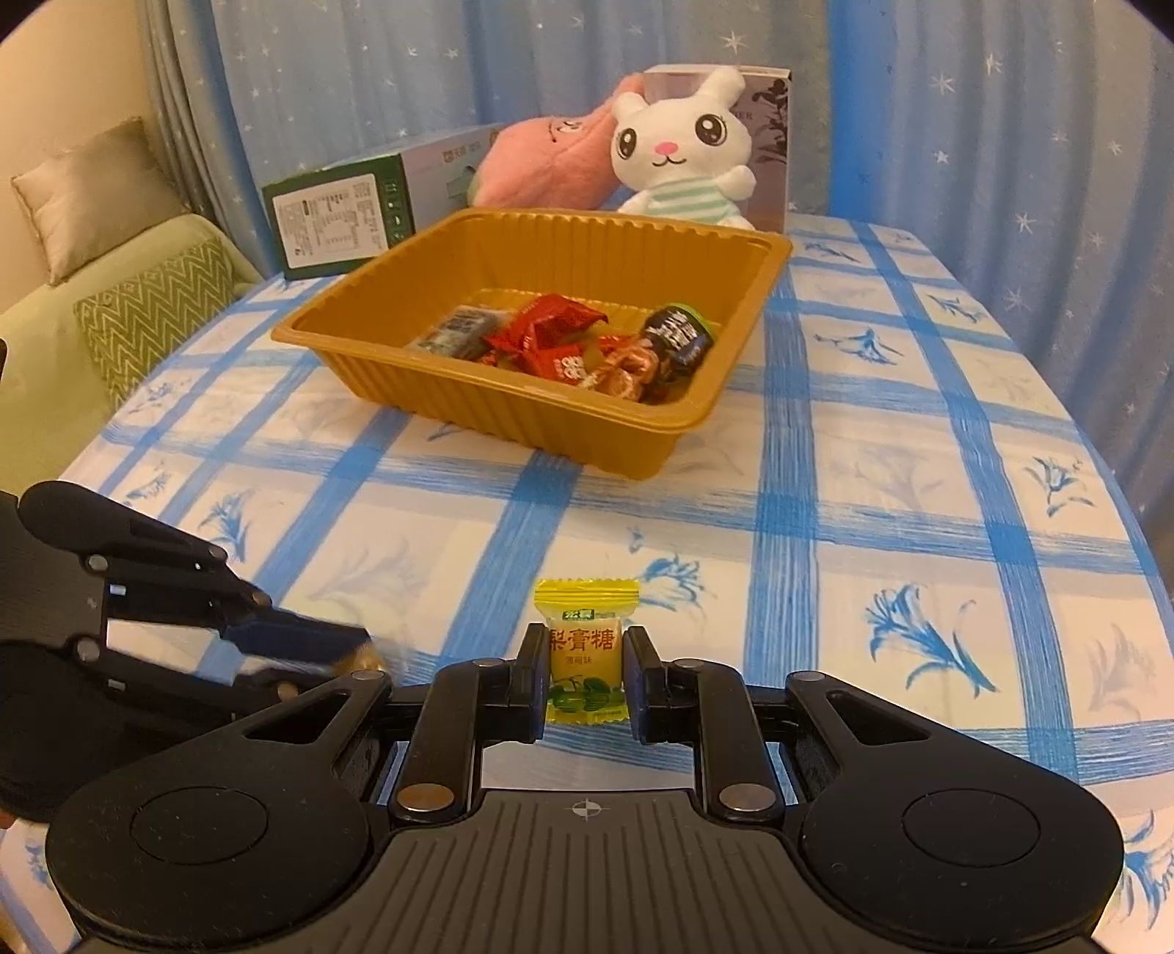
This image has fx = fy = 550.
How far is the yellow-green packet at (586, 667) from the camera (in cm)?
15.0
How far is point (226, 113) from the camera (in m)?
0.875
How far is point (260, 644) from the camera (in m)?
0.165
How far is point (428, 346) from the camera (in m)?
0.330
